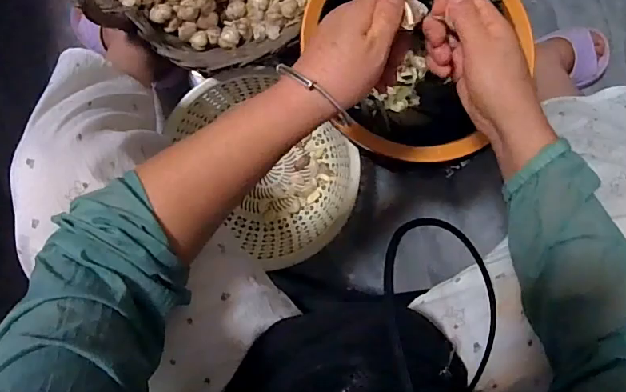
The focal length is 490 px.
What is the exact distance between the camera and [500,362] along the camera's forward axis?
1.357 ft

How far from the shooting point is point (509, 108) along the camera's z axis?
0.336 metres

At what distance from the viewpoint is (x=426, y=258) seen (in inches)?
32.90

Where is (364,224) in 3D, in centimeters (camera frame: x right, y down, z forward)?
(8.6, 4.8, 81.5)

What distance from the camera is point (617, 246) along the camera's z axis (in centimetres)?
32.8

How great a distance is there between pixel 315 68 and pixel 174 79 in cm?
54.4

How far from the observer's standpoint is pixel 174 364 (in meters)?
0.401

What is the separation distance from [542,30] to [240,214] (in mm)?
630

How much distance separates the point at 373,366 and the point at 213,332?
0.148 m

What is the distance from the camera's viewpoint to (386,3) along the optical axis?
350 millimetres

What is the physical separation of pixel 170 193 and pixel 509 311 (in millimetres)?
317

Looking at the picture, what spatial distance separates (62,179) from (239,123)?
0.157 meters

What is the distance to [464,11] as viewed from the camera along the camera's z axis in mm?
352

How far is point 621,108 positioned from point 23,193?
2.083 ft

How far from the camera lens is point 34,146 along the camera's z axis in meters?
0.369

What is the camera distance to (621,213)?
15.12 inches

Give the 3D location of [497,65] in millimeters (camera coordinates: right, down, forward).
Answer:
(135, -98, 336)

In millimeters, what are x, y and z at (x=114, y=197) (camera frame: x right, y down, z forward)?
(-138, 0, 323)
